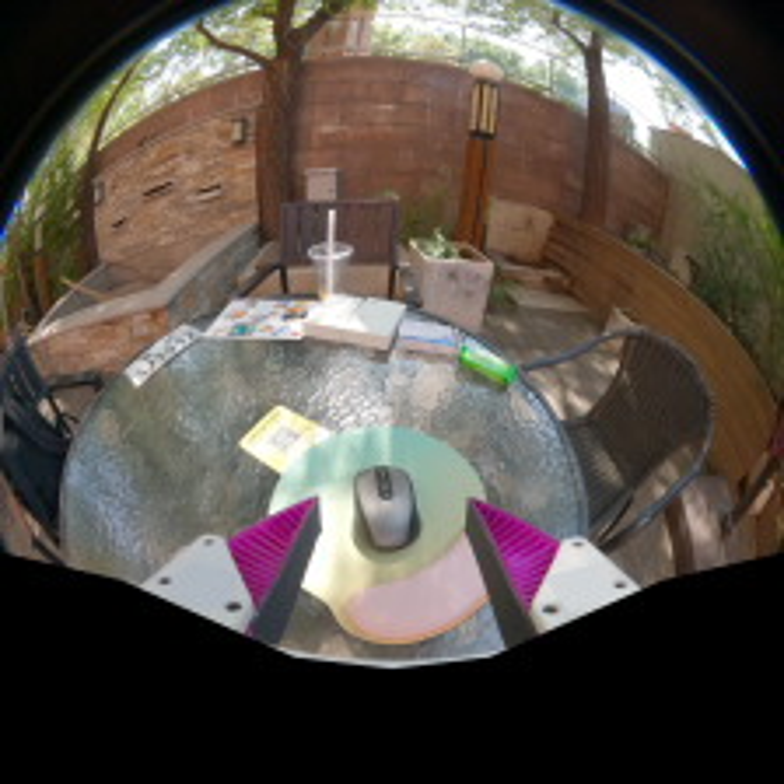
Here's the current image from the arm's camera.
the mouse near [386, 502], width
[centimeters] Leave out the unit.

5.0

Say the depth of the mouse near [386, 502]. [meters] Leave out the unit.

0.264

